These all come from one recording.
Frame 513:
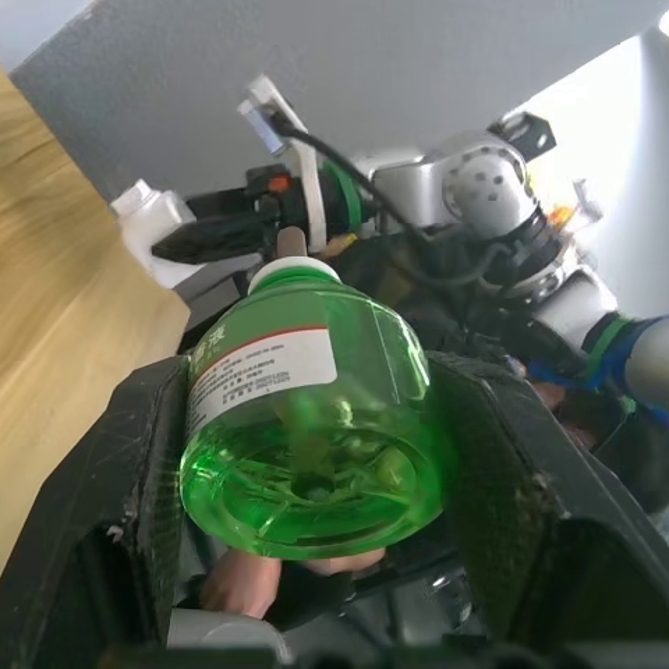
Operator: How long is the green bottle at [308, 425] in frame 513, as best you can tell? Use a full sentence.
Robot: Along its longest axis, the green bottle at [308, 425] in frame 513 measures 5.8 centimeters.
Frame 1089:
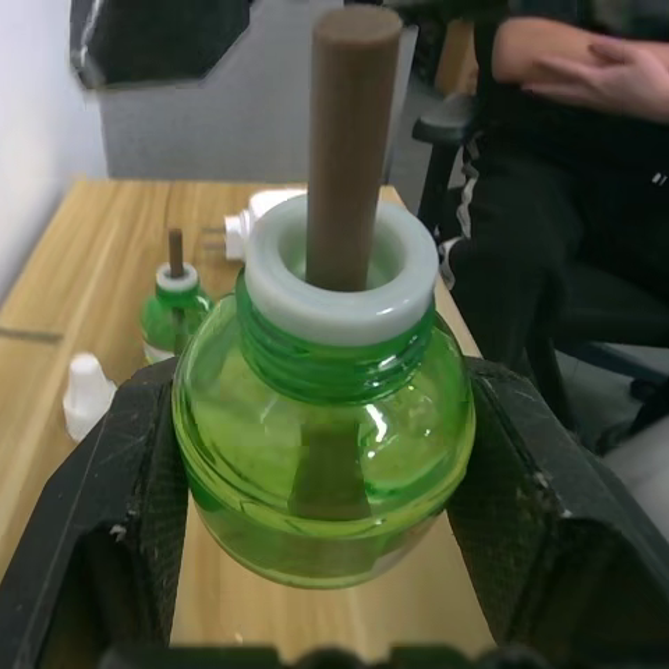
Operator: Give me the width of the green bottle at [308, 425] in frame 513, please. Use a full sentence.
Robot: From the image, the width of the green bottle at [308, 425] in frame 513 is estimated at 3.4 centimeters.
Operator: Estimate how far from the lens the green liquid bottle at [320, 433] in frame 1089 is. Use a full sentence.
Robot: Measured from the camera, the green liquid bottle at [320, 433] in frame 1089 is 6.7 centimeters away.
